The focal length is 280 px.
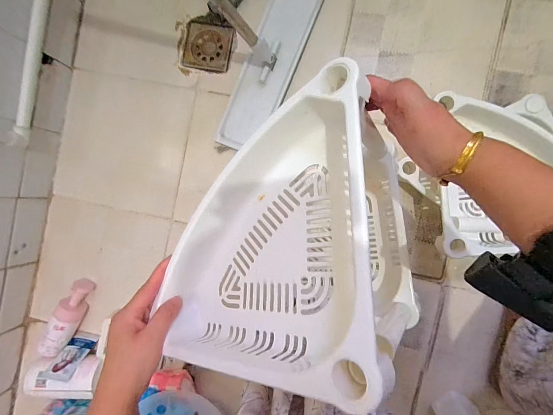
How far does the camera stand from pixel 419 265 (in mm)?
593

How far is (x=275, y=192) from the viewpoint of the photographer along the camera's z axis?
0.344m

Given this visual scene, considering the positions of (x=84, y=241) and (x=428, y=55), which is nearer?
(x=428, y=55)

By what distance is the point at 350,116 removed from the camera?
0.234 metres

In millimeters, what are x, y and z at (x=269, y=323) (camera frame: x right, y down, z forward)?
(-8, 125, 303)

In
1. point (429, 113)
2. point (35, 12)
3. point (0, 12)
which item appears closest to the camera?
point (429, 113)

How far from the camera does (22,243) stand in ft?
2.093

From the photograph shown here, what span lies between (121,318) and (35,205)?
1.713 feet

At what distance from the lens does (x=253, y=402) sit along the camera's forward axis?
30.2 centimetres

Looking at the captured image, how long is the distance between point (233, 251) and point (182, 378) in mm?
393

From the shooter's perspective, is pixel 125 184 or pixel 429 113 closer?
pixel 429 113

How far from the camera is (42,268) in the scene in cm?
68.8

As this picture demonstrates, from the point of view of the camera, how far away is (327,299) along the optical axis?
272 millimetres

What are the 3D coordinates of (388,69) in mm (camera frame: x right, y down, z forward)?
(235, -290, 594)

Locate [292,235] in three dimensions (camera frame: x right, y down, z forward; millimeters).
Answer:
(18, 31, 308)

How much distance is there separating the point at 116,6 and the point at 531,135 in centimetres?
88.1

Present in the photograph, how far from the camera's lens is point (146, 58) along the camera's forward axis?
0.642 m

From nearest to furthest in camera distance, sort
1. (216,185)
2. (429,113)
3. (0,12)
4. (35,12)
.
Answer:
(429,113) → (216,185) → (0,12) → (35,12)

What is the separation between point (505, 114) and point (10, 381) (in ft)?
3.936

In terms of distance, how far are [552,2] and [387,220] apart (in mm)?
578

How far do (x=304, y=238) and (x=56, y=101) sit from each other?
68.1 centimetres

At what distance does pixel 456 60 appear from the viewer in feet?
1.910
